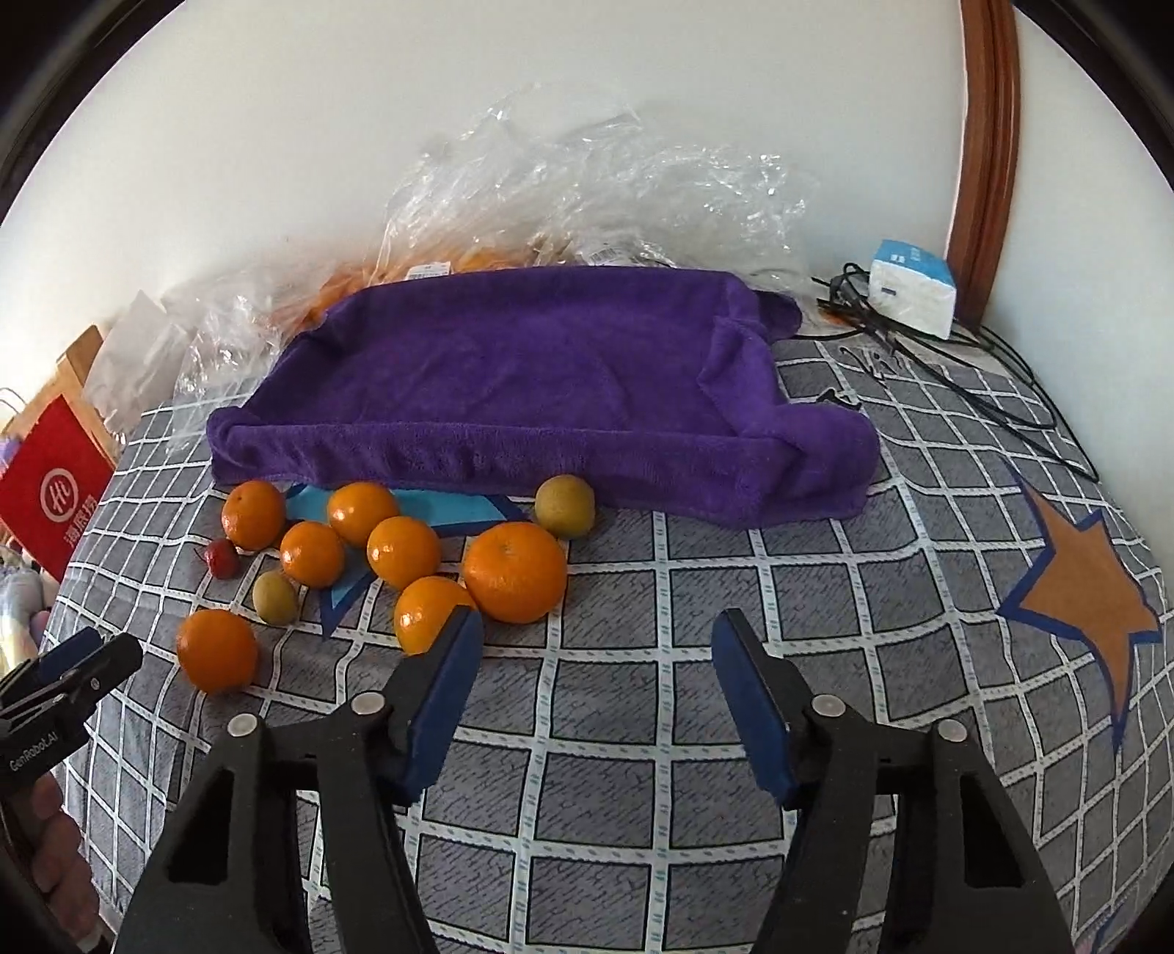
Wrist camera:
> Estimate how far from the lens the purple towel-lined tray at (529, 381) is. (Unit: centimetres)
~27.0 centimetres
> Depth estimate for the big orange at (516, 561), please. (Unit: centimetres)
~16.2 centimetres
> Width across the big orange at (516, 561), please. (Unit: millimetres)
~41 millimetres
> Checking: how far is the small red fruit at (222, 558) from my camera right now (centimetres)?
~18.2 centimetres
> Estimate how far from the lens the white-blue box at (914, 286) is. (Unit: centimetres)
~30.1 centimetres
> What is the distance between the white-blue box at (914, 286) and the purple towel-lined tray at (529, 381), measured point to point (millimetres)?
~354 millimetres
